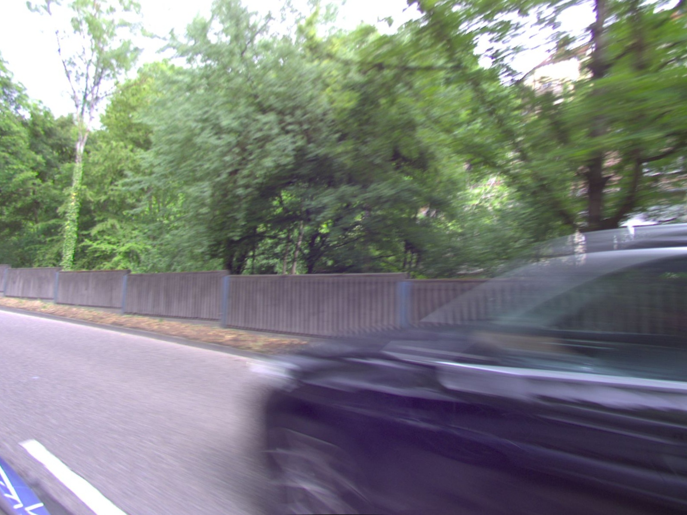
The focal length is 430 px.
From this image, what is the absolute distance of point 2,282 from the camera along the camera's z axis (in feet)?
50.1

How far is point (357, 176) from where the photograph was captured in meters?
10.3

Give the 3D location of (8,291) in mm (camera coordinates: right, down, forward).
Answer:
(-11726, 1157, 14889)

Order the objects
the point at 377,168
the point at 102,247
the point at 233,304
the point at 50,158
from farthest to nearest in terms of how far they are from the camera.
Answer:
the point at 50,158, the point at 102,247, the point at 377,168, the point at 233,304

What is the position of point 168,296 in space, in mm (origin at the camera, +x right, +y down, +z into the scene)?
(-3910, 848, 9511)

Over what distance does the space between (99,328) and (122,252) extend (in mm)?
13652

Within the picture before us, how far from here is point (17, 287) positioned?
14.5 meters

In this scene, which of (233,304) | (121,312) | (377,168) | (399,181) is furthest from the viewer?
(121,312)

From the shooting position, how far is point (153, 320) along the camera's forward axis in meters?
9.67

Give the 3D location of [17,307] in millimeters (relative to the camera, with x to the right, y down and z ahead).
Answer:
(-10412, 1538, 13602)

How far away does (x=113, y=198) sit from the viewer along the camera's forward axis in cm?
2295

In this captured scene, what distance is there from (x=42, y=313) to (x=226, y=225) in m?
6.17

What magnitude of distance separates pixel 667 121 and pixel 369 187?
6382mm

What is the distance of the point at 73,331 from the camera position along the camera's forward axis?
32.4 feet

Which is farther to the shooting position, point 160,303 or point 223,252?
point 223,252

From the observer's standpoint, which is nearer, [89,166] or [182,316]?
[182,316]

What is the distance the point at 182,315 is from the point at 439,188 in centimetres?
619

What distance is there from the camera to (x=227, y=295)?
820cm

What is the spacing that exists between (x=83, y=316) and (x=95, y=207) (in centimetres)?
1727

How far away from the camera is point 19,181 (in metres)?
24.3

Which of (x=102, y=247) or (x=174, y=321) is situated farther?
(x=102, y=247)

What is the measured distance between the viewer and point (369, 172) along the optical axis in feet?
34.7

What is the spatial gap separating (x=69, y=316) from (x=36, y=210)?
24554 millimetres
